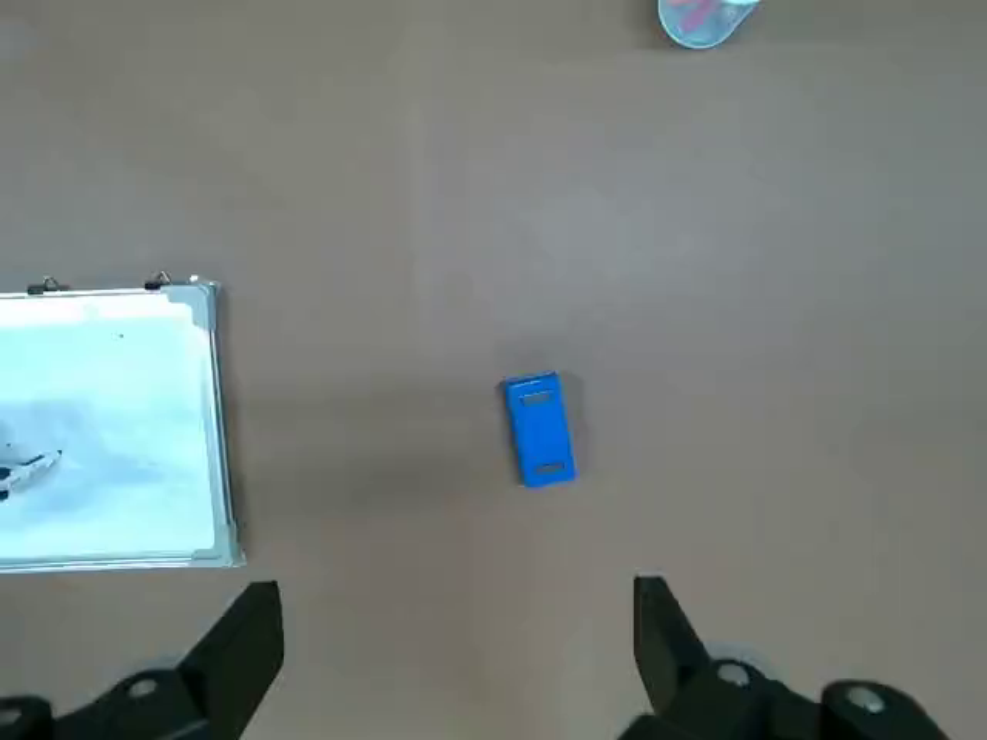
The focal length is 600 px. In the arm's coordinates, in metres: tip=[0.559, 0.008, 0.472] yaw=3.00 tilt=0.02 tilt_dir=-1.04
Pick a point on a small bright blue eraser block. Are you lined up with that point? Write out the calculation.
Small bright blue eraser block: pixel (535, 404)
Where the gripper would land: (494, 381)
Gap right in the picture: about 0.040 m
Gap up in the picture: about -0.020 m
Picture right, in the arm's axes = (cos(yaw), sin(yaw)) = (cos(3.00), sin(3.00)) = (-0.990, 0.141)
Picture up, in the arm's axes = (-sin(yaw), cos(yaw)) = (-0.141, -0.990)
Move = gap right * picture right + gap up * picture up = 0.040 * (-0.990, 0.141) + (-0.020) * (-0.141, -0.990) = (-0.037, 0.025) m
New position = tip + move = (0.559, 0.008) + (-0.037, 0.025) = (0.522, 0.033) m
Length of the move = sqrt((-0.037)^2 + 0.025^2) = 0.045 m
Lined up (within 0.02 m)? 0.045 >= 0.02, so no
